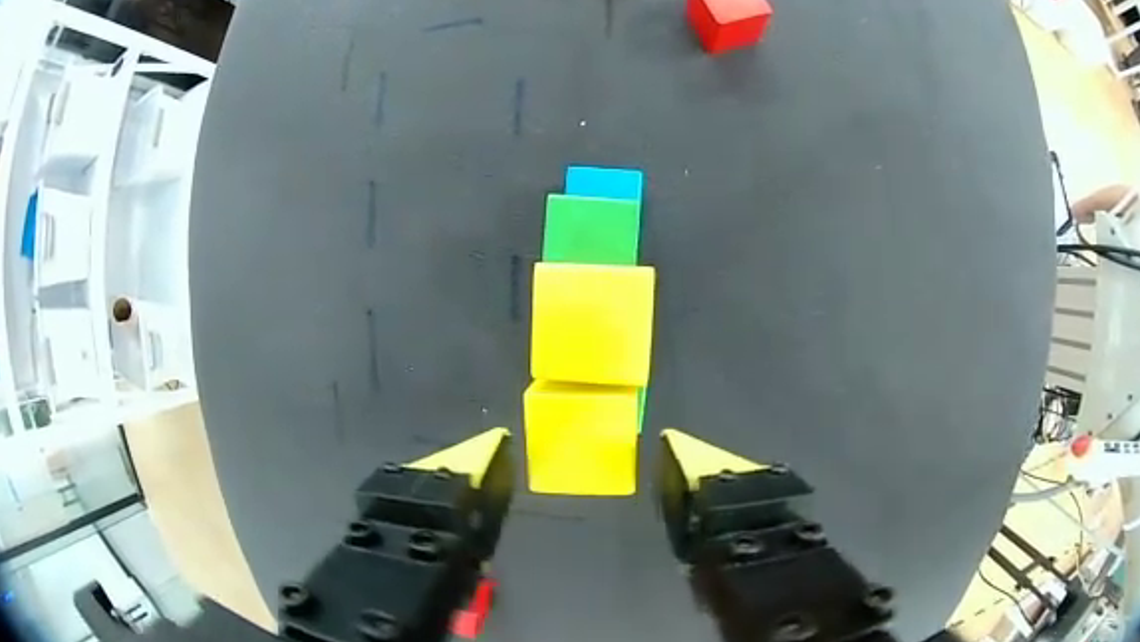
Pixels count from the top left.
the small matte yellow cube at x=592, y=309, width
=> 3.0 centimeters
